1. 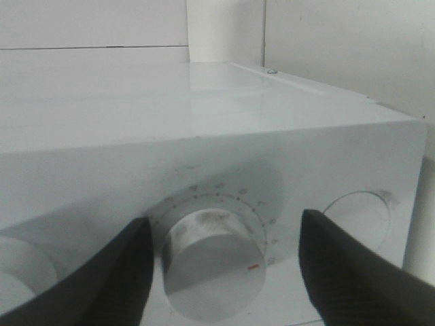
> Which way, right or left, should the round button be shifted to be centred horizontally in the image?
Left.
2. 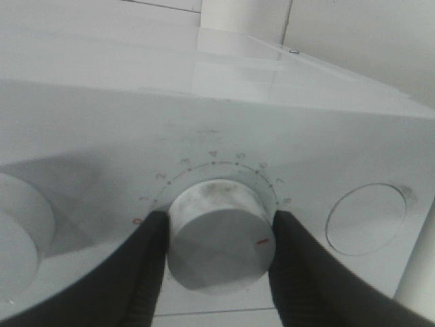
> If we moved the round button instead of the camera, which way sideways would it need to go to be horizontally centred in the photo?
Left.
